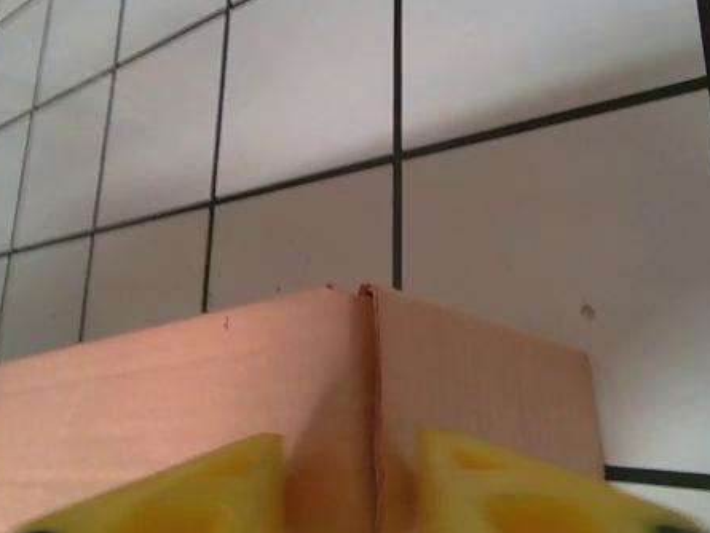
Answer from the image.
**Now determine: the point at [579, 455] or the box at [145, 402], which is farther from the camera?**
the point at [579, 455]

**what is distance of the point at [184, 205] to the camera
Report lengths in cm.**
29.6 centimeters

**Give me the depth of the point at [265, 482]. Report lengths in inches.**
3.3 inches

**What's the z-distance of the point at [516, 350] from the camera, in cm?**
13.6 centimeters

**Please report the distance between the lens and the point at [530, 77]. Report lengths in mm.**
197 millimeters

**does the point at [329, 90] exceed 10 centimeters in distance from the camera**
yes

